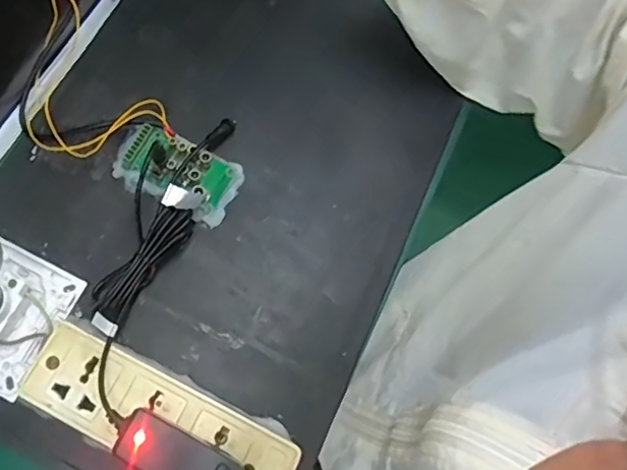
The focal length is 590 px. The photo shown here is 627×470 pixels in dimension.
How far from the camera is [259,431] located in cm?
36.2

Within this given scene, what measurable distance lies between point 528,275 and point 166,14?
34.9 cm

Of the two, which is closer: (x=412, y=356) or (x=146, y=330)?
(x=146, y=330)

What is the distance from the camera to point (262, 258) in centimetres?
42.7

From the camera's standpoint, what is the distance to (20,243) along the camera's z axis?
1.314 feet

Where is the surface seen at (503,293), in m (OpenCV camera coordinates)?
(0.129, 0.039, 0.435)

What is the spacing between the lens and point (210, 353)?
401 mm

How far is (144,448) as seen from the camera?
1.004 ft

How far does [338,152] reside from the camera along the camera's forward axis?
46.8 cm

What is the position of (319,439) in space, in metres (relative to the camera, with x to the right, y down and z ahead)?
(0.002, 0.132, 0.396)

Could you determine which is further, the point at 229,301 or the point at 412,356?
the point at 412,356

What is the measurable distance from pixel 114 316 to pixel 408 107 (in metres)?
0.28

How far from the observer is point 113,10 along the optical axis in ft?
1.55

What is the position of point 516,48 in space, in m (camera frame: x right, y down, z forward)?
(0.147, -0.139, 0.452)

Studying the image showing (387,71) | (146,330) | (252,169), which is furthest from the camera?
(387,71)

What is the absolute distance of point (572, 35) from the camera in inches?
17.29

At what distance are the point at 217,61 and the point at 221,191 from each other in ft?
0.41

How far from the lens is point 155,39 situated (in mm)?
477

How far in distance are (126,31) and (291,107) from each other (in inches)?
6.01

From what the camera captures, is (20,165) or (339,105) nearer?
(20,165)

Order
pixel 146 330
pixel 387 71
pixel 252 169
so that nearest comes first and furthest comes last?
pixel 146 330 → pixel 252 169 → pixel 387 71

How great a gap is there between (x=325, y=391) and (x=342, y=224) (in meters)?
0.12

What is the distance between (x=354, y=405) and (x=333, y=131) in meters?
0.23
